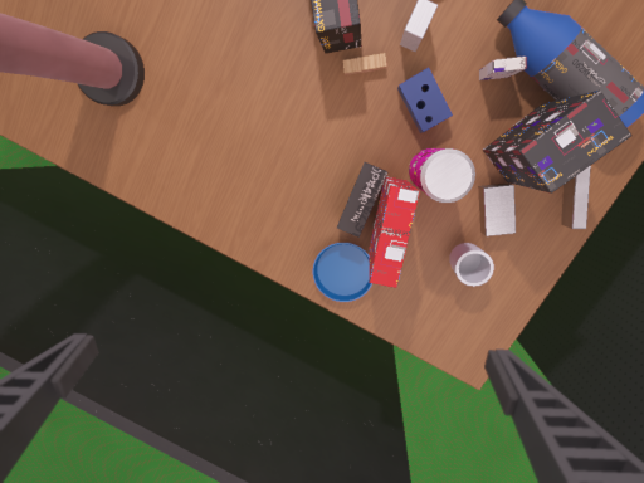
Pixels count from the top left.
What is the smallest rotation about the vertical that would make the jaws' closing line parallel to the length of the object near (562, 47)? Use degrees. 39°
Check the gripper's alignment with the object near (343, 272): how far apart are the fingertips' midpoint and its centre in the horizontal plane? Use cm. 11.4 centimeters
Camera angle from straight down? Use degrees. 14°
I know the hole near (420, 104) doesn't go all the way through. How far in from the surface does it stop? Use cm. 2.1 centimeters
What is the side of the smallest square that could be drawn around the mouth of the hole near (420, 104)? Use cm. 1.1 centimeters
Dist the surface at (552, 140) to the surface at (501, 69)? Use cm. 11.2 centimeters
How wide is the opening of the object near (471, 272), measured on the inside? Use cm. 3.8 centimeters
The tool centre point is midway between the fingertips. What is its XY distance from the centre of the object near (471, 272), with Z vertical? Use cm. 18.0 centimeters
